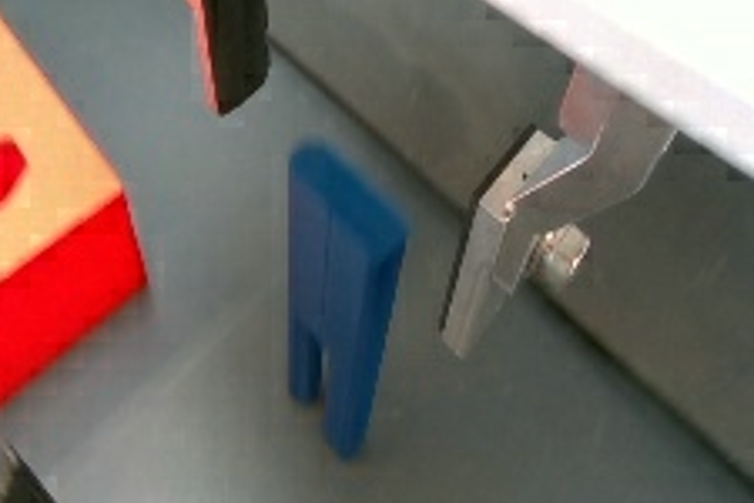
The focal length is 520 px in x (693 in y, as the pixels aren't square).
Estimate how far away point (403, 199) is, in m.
0.288
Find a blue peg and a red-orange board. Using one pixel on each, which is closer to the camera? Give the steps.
Blue peg: pixel (346, 243), depth ≈ 14.5 cm
Red-orange board: pixel (18, 239), depth ≈ 20.1 cm
Compare the depths: 14.5 < 20.1
Closer to the camera: blue peg
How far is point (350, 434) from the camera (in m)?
0.204
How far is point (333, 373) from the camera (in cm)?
18.7
